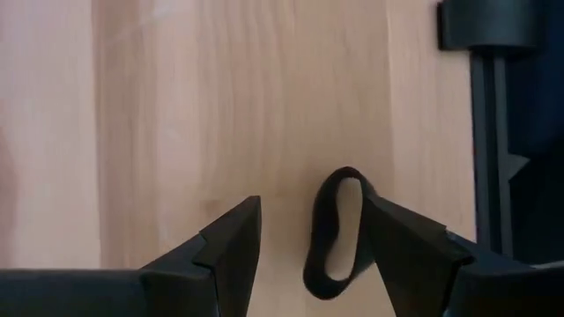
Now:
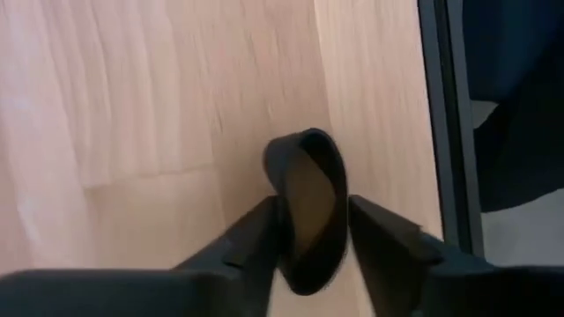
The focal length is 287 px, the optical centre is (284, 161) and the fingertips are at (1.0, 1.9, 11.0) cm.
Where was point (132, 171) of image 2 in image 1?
[238, 192]
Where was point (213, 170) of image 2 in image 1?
[297, 197]
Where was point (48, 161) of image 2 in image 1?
[181, 177]
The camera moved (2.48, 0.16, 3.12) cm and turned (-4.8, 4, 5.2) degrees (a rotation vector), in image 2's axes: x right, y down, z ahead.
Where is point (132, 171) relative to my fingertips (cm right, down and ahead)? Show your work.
Match in image 1: (238, 192)
Lens distortion: small
Corrected for the turn = (238, 192) rotated by (4.8, -4, -5.2) degrees = (219, 173)
Shift in x = 219 - 132 = 87 px
Pixels from centre = 219 - 284 = -65 px
Depth = (focal length × move right - pixels from centre × move ahead) / shift = (287 × 2.48 - (-65) × 3.12) / 87 = (711.76 - (-202.8)) / 87 = 914.56 / 87 = 10.5 cm
Right of the camera = (x - centre x) × depth / focal length = (132 - 284) × 10.5 / 287 = -5.6 cm
Down from the camera = (y - centre y) × depth / focal length = (171 - 161) × 10.5 / 287 = 0.4 cm
Offset = (right, down, depth) - fingertips = (-5.6, 0.4, 10.5) - (1.0, 1.9, 11.0) = (-6.6, -1.5, -0.5) cm
Between the fingers? no
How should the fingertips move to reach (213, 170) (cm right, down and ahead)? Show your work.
Match in image 1: (297, 197)
Lens distortion: small
Corrected for the turn = (297, 197) rotated by (4.8, -4, -5.2) degrees = (279, 172)
Shift in x = 279 - 213 = 66 px
Pixels from centre = 279 - 284 = -5 px
Depth = (focal length × move right - pixels from centre × move ahead) / shift = (287 × 2.48 - (-5) × 3.12) / 66 = (711.76 - (-15.6)) / 66 = 727.36 / 66 = 11.0 cm
Right of the camera = (x - centre x) × depth / focal length = (213 - 284) × 11.0 / 287 = -2.7 cm
Down from the camera = (y - centre y) × depth / focal length = (170 - 161) × 11.0 / 287 = 0.3 cm
Offset = (right, down, depth) - fingertips = (-2.7, 0.3, 11.0) - (1.0, 1.9, 11.0) = (-3.7, -1.6, 0.0) cm
Between the fingers? maybe
